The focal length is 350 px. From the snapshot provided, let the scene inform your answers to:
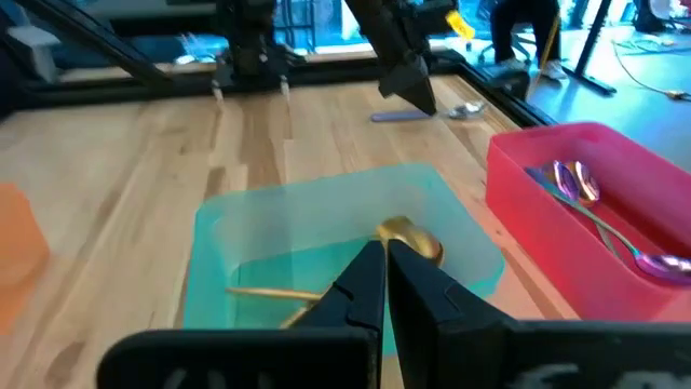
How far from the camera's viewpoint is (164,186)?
387mm

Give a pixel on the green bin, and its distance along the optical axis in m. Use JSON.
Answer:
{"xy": [216, 233], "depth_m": 0.264}

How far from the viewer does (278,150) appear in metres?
0.443

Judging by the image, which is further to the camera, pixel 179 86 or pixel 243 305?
pixel 179 86

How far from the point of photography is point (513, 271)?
0.953 ft

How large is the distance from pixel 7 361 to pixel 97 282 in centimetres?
6.8

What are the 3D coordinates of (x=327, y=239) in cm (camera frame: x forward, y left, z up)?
(31.4, 2.1, -3.9)

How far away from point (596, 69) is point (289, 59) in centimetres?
346.1

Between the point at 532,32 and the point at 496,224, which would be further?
the point at 532,32

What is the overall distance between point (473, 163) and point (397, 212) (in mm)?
152

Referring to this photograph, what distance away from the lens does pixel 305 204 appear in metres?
0.288

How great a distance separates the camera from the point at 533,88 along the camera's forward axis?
2.859m

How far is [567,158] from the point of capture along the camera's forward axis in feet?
1.189

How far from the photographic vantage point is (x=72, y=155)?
0.440 meters

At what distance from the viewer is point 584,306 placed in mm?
248

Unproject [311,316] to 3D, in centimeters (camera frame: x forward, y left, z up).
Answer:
(6.1, 0.7, -2.1)

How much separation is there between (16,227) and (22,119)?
0.376 meters

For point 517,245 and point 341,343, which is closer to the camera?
point 341,343
